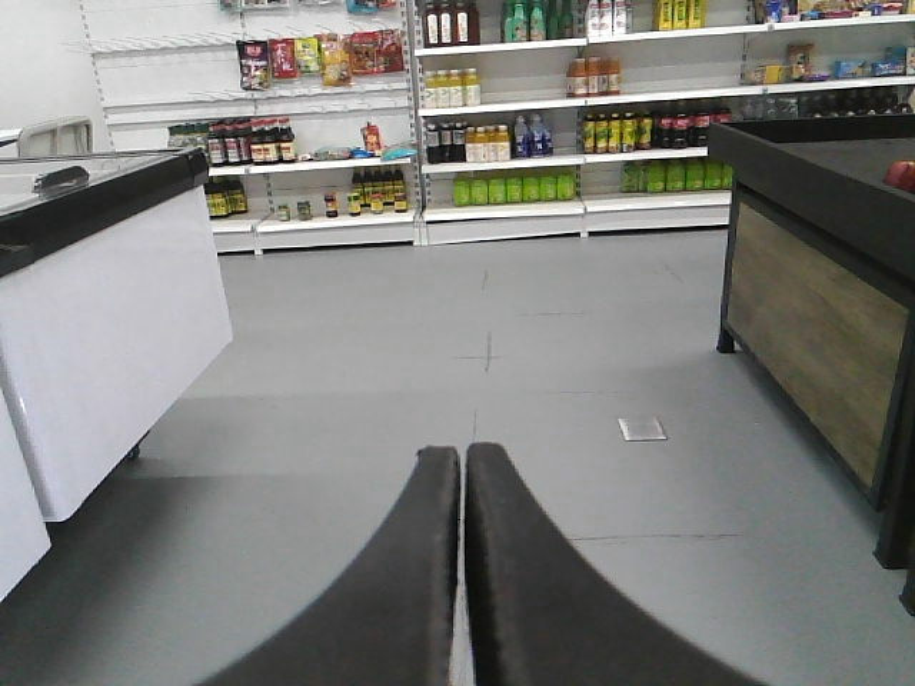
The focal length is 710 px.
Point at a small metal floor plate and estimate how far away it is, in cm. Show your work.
Position in the image: (642, 430)
Opposite edges: (619, 429), (664, 429)
Apparent size = 664 - 619 = 45 px
Actual size ≈ 12.0 cm
Depth = focal length · actual size / apparent size = 710 · 12.0 / 45 = 189.3 cm
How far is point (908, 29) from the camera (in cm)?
374.3
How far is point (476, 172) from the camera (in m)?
4.03
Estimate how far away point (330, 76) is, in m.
4.02
